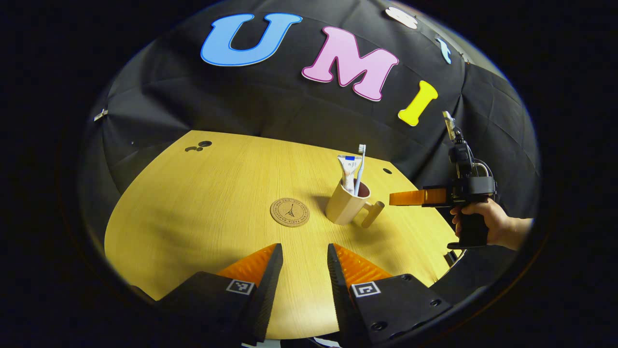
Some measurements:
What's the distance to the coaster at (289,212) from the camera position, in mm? approx. 331 mm
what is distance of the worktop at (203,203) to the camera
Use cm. approx. 27.5 cm
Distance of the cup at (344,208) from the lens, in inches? approx. 12.3 in
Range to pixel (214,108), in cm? approx. 45.6 cm
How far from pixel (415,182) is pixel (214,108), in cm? approx. 121.3 cm
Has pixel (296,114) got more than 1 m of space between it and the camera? no
